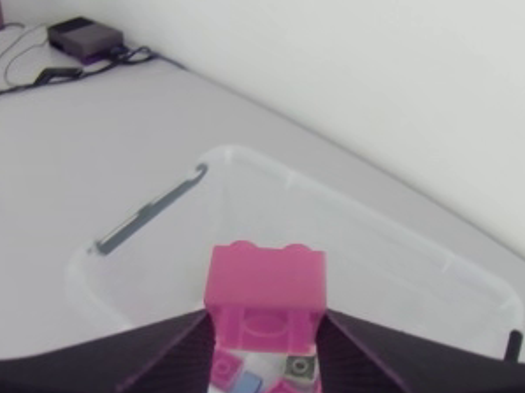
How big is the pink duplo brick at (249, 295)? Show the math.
Real span ≈ 3.1 cm
Edge pixels: (206, 292), (325, 301)
Span in pixels = √((325 − 206)² + (301 − 292)²) = 119 px
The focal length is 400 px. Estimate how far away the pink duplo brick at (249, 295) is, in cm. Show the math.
Distance = focal length × real span ÷ span in pixels = 400 × 3.1 ÷ 119 = 10.4 cm
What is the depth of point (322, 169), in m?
0.617
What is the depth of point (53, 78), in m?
0.767
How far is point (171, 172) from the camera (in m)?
0.575
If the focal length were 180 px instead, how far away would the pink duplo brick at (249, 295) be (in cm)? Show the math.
Distance = focal length × real span ÷ span in pixels = 180 × 3.1 ÷ 119 = 4.7 cm
